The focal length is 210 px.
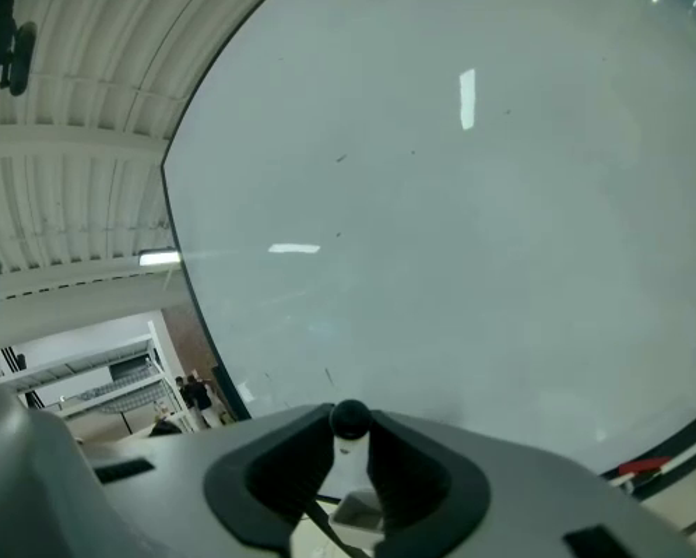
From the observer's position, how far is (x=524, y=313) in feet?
0.413

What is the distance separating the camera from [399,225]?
0.168 m

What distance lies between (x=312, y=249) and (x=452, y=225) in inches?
5.22

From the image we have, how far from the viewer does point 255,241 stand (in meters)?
0.261

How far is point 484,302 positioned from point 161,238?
3.148 metres

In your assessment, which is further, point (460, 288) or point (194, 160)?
point (194, 160)

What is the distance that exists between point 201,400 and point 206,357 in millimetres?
1057

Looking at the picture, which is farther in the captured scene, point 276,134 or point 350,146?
point 276,134

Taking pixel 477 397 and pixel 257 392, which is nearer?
pixel 477 397

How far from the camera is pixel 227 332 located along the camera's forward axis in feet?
1.096

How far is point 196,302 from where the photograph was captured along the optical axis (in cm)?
39.2

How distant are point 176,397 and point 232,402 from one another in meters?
2.184

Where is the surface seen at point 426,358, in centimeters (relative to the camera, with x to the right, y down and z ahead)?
(6.8, 6.8, 16.7)

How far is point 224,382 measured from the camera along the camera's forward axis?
36.1 cm

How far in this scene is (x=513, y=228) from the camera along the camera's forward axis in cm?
12.6

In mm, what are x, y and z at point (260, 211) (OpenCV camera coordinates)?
(-108, -85, 250)

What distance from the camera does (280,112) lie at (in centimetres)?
22.1

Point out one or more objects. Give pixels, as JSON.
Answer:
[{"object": "red pen", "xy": [642, 469]}]
